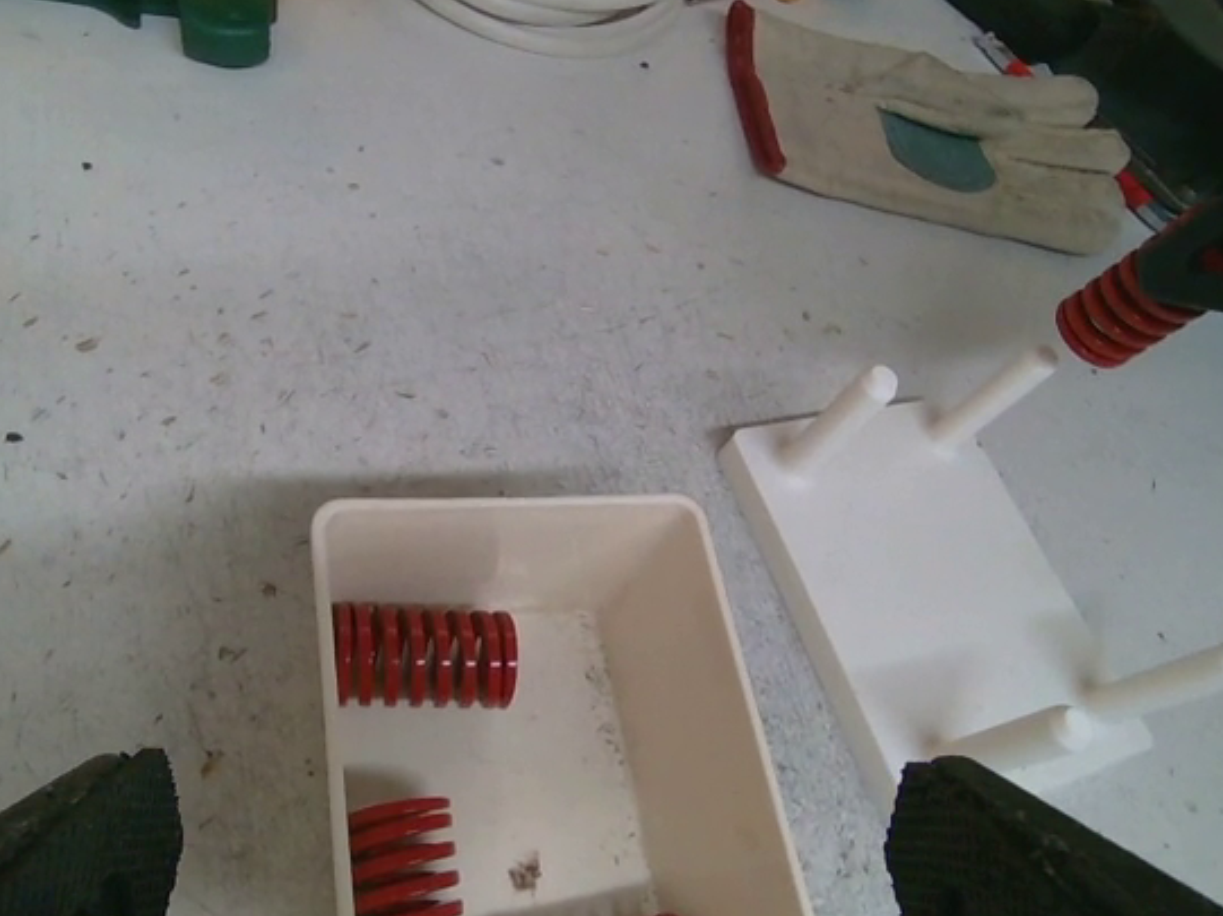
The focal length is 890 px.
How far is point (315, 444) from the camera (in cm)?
30.8
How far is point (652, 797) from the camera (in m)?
0.269
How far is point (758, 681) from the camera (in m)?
0.313
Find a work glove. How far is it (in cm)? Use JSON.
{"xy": [853, 121], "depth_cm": 48.1}
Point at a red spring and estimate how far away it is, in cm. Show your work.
Pixel: (396, 652)
Edges: (423, 701), (425, 608)
Size in pixels = √((425 − 423)² + (701 − 608)²) = 93 px
Actual size ≈ 2.7 cm
Distance = focal length × actual size ÷ size in pixels = 890 × 2.7 ÷ 93 = 25.8 cm
